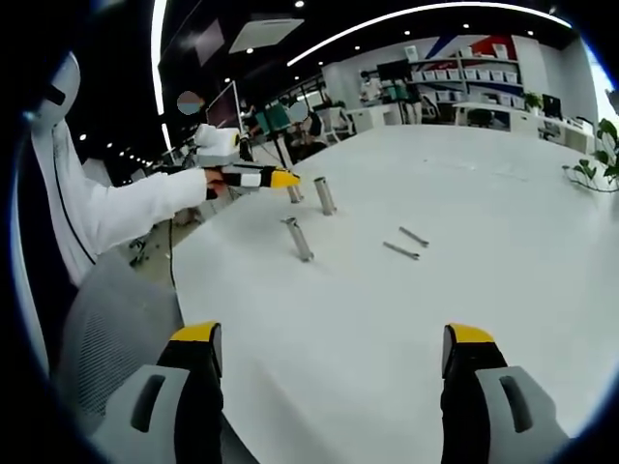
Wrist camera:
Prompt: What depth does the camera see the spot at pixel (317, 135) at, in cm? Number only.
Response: 238.7

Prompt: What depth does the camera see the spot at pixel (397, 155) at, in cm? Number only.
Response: 52.2

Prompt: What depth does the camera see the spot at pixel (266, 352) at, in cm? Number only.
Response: 17.5

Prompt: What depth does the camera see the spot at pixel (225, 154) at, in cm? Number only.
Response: 28.2

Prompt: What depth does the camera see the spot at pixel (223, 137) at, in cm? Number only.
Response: 27.6

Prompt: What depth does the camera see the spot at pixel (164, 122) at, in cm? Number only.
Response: 314.7

